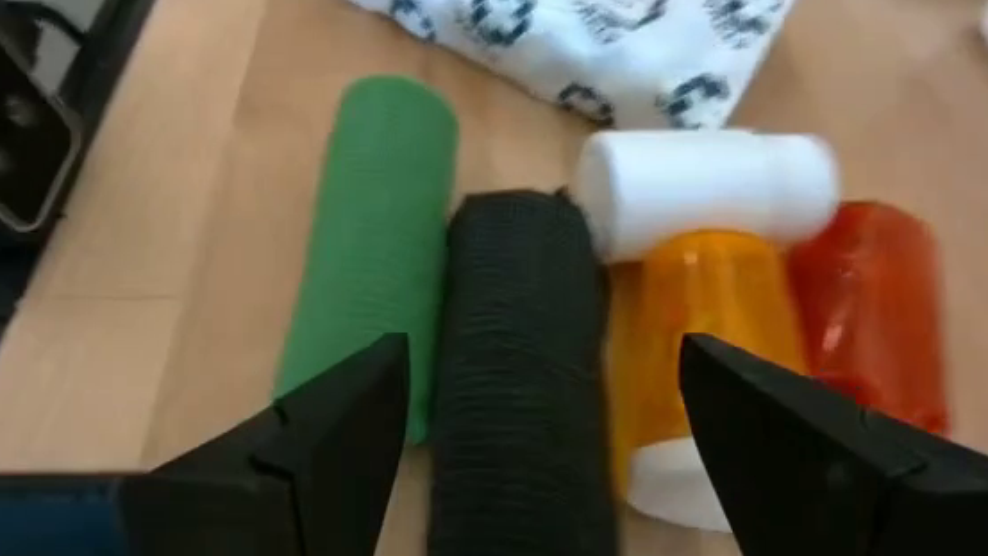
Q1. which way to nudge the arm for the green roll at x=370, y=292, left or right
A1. Left, that's it.

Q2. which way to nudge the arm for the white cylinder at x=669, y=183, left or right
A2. Right, that's it.

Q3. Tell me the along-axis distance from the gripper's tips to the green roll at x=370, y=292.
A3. 2.8 cm or so.

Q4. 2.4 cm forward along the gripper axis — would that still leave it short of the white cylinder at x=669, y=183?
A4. Yes

